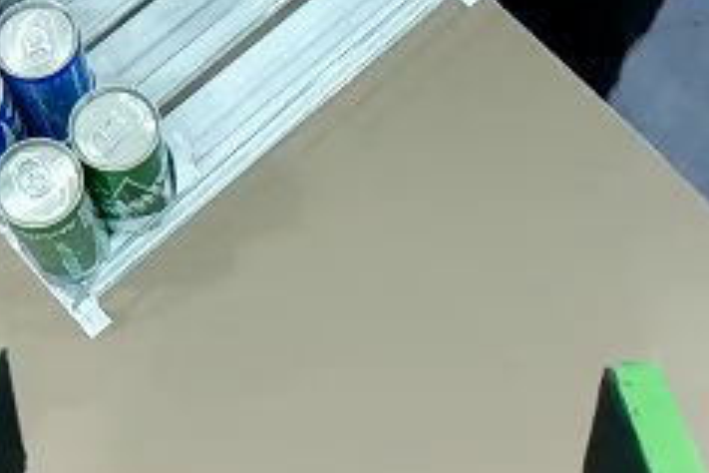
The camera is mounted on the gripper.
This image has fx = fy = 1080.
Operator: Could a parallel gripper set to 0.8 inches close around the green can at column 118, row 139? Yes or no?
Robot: no
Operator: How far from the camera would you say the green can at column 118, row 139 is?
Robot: That's 23.3 inches.
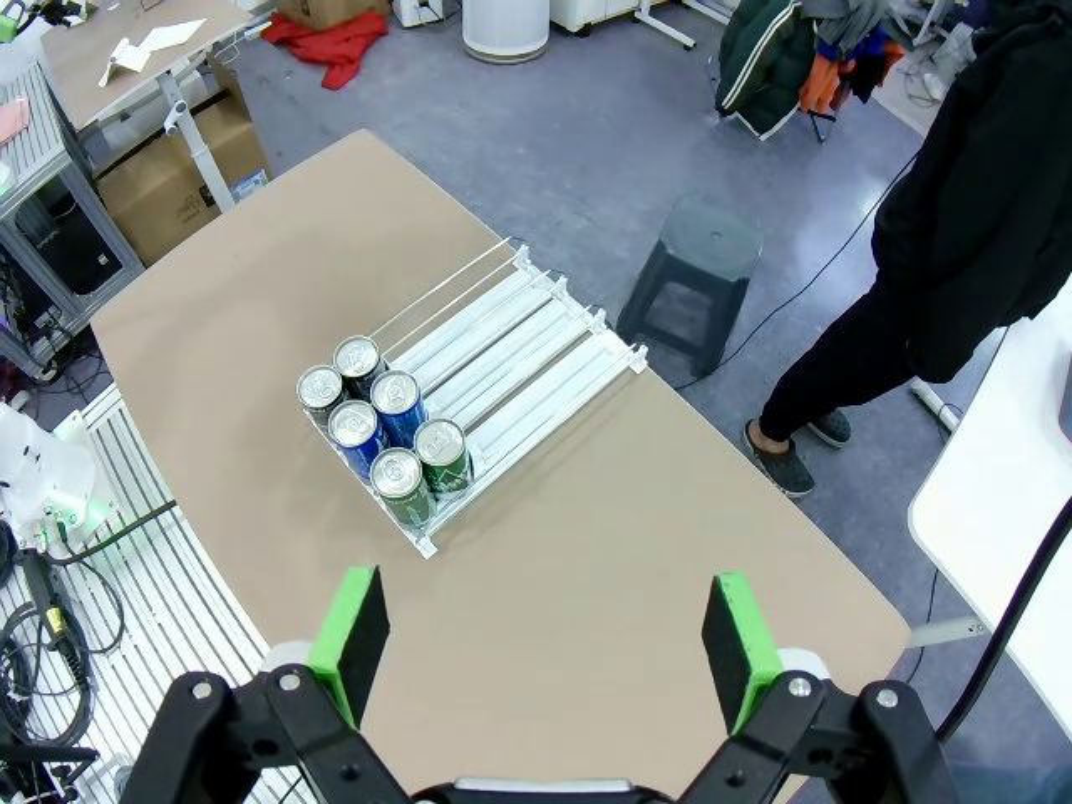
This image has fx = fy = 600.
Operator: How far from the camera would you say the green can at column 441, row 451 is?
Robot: That's 23.2 inches.
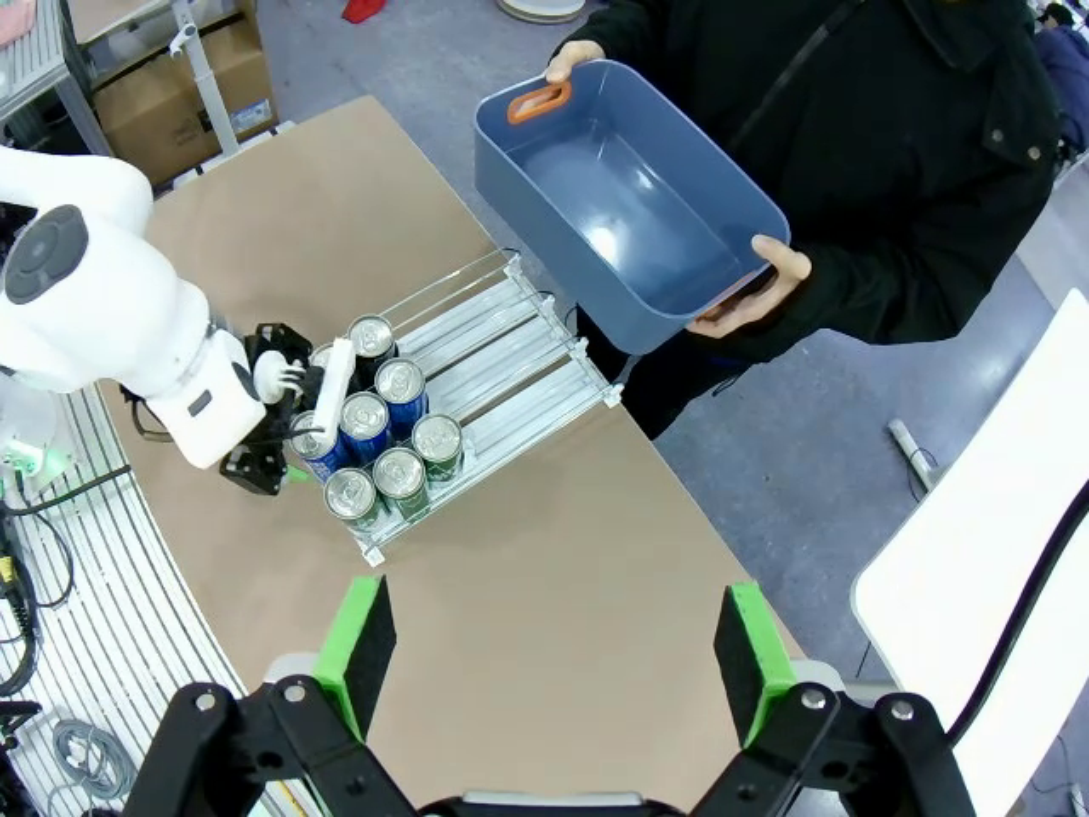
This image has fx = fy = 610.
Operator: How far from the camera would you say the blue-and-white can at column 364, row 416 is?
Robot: That's 23.8 inches.
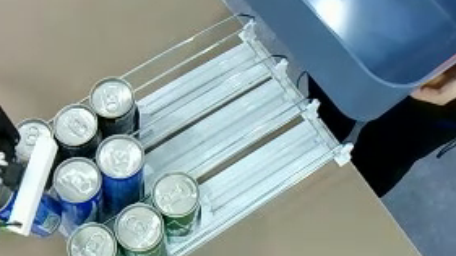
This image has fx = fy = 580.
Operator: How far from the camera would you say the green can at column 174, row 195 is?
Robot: That's 24.1 inches.
